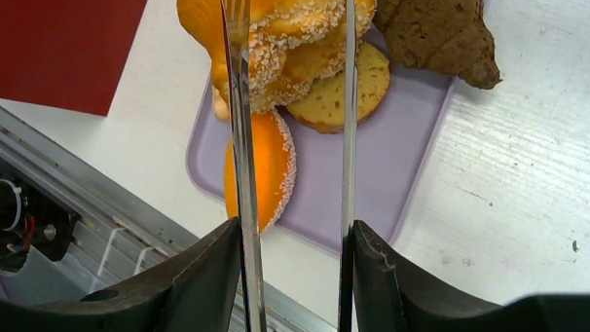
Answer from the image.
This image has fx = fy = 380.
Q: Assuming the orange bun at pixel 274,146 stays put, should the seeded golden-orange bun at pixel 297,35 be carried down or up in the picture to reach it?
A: Down.
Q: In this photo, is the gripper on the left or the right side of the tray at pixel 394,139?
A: Left.
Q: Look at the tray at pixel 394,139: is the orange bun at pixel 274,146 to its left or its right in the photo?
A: Left.
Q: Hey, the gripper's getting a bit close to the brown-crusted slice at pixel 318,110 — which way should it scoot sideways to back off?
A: Left.
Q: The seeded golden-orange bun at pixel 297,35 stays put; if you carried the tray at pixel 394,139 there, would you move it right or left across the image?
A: Left.
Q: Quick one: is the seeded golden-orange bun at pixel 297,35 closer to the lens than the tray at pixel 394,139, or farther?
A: Closer.
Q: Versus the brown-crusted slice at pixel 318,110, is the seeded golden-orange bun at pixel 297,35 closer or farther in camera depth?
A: Closer.
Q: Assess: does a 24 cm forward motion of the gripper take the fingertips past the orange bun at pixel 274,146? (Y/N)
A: Y.
